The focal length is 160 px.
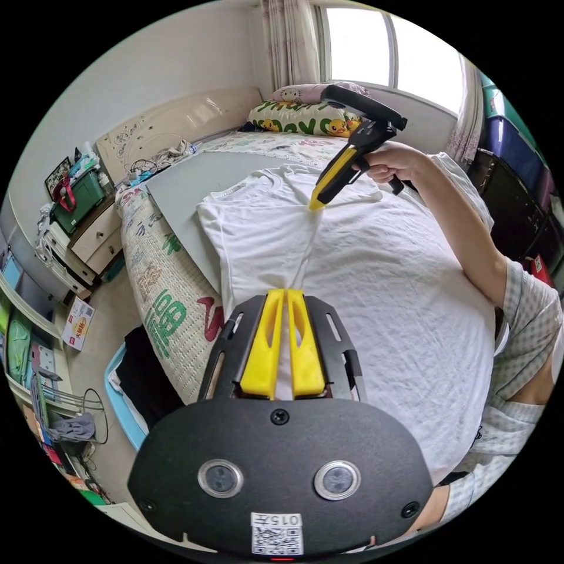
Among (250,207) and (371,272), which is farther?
(250,207)

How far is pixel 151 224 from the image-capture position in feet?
1.810

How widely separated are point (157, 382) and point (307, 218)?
744mm

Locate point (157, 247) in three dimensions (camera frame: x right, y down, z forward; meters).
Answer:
(-0.440, -0.140, 0.459)

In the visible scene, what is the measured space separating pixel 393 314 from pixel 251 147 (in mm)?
1488

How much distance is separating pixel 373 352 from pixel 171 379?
392mm

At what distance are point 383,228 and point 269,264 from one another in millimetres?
318

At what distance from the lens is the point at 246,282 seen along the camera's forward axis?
31.9 cm

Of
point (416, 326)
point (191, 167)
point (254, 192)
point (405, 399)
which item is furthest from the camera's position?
point (191, 167)

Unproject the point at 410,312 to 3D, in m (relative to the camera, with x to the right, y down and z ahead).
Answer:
(0.241, 0.046, 0.260)

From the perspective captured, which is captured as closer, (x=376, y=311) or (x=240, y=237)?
(x=376, y=311)

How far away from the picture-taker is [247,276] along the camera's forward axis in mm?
328

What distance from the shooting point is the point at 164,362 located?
28.1 cm

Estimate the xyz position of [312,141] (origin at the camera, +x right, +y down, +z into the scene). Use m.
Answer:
(0.230, -1.213, 1.039)

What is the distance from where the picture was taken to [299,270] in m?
0.325

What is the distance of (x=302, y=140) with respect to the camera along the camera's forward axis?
1.062 metres

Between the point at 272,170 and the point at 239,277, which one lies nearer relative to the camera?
the point at 239,277

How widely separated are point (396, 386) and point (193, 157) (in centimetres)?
197.8

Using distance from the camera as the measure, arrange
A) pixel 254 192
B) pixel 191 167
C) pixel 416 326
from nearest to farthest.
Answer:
1. pixel 416 326
2. pixel 254 192
3. pixel 191 167

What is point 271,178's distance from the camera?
1.853ft

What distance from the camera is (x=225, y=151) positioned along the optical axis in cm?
104.1

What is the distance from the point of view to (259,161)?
741 millimetres

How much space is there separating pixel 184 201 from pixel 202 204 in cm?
18.9
